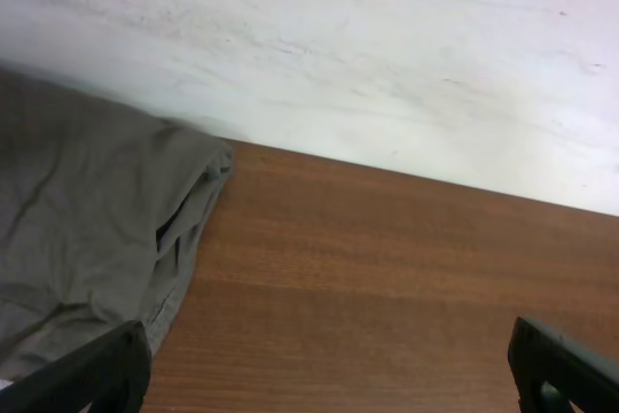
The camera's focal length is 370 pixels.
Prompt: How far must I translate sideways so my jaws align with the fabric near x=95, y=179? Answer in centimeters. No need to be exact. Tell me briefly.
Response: Best guess: 18 centimeters to the left.

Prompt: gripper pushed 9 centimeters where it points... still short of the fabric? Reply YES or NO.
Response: YES

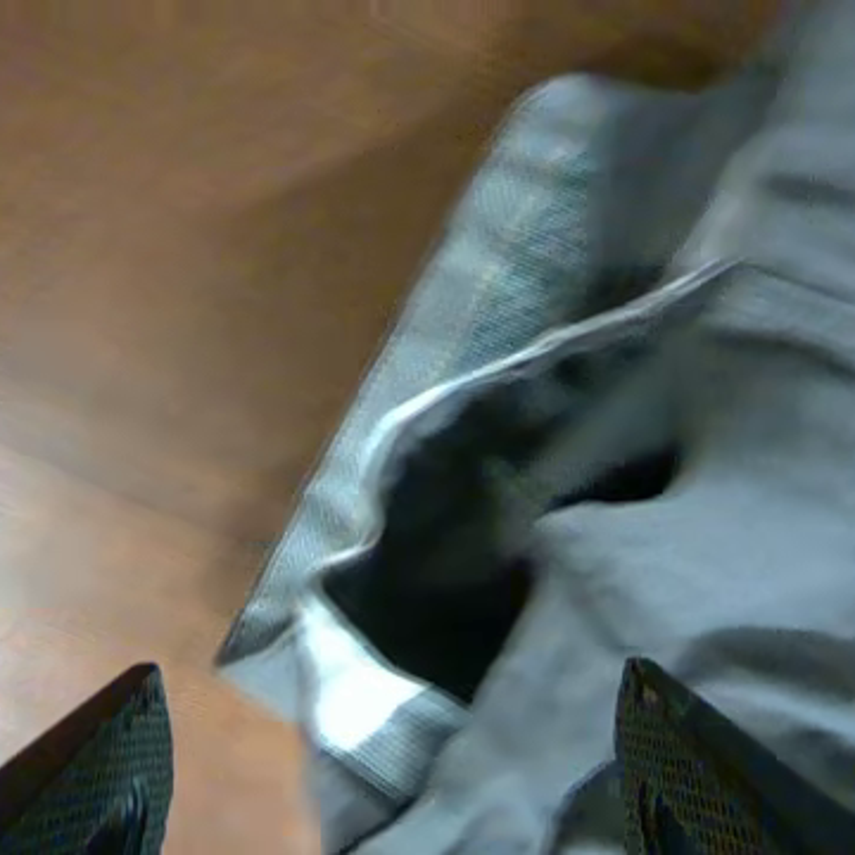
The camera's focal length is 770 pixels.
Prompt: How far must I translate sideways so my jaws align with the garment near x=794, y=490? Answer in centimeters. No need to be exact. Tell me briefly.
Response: Best guess: 10 centimeters to the right.

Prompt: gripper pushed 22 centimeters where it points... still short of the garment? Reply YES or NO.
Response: NO

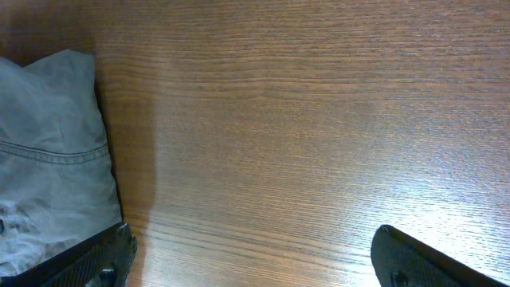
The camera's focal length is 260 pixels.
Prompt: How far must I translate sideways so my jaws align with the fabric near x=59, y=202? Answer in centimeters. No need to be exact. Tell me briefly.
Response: Best guess: 19 centimeters to the left.

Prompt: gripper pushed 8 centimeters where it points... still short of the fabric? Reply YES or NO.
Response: YES

